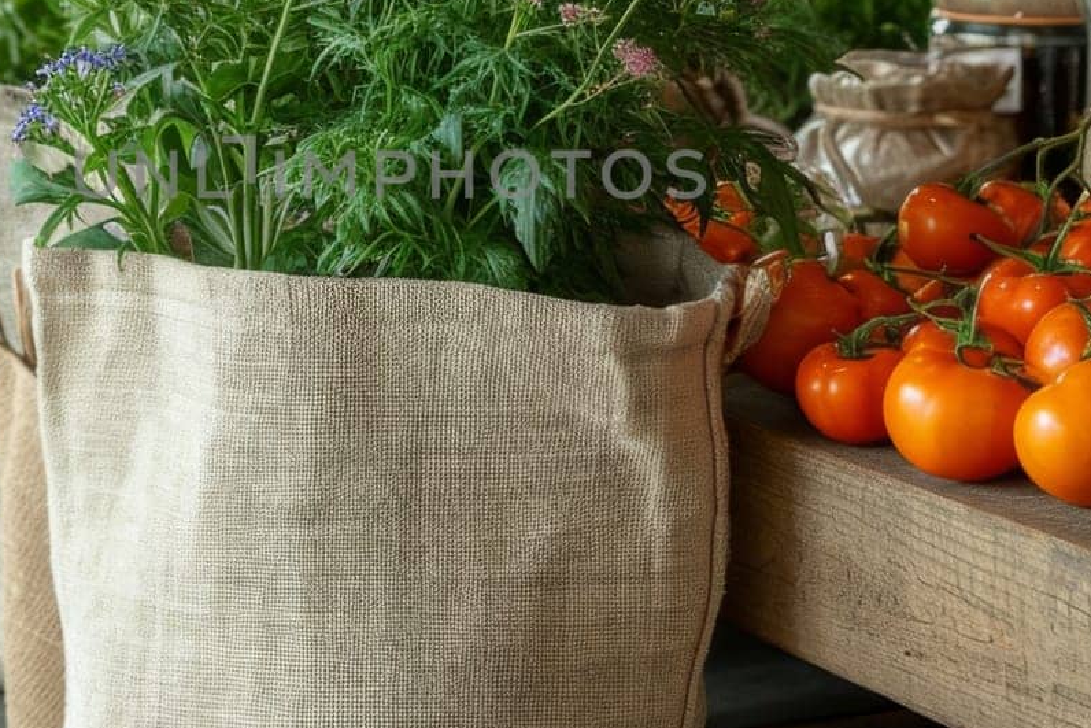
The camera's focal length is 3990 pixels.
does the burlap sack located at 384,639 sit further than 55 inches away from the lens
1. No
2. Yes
2.
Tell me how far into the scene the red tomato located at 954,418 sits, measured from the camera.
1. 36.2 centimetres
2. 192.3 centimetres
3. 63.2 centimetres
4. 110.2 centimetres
2.
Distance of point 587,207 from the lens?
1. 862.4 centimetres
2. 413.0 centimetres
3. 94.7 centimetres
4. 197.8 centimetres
4.
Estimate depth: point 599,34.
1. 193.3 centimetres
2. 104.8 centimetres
1.
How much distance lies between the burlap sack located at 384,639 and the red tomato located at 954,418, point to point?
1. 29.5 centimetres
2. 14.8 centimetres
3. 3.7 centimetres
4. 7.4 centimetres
1.
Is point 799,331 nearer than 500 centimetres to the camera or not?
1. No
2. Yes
2.
